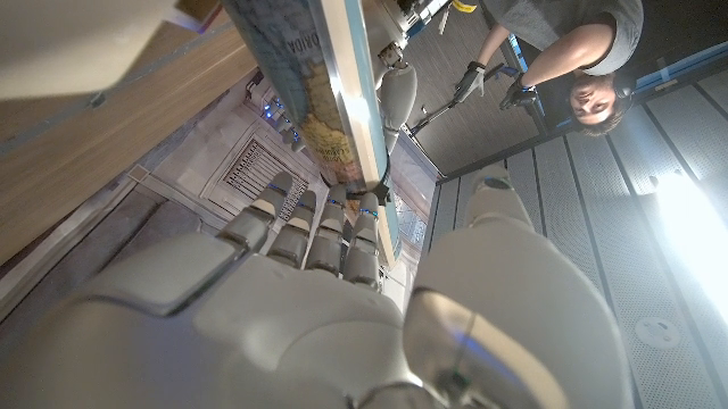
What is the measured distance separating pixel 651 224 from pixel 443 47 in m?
1.526

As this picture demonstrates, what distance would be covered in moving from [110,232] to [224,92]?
39.5cm

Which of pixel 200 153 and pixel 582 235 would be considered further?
pixel 582 235

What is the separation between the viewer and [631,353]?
91.1cm

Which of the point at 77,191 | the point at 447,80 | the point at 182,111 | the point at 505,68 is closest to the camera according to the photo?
the point at 77,191

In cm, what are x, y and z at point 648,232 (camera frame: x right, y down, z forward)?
(123.5, 7.9, 110.5)

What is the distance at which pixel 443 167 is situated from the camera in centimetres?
237.2

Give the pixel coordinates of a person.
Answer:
[569,57]

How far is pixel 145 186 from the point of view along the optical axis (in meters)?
0.514

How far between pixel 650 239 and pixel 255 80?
5.400ft

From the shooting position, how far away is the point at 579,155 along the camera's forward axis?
1.572 metres

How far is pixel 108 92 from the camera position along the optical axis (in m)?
0.281

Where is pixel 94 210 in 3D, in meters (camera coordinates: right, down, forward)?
(-0.489, -0.003, 0.456)

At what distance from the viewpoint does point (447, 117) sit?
2.075 metres

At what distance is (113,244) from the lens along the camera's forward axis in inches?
17.97

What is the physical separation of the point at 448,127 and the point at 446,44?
56.0cm

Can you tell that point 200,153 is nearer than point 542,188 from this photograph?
Yes

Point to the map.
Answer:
(327, 93)

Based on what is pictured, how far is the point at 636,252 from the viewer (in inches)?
42.73
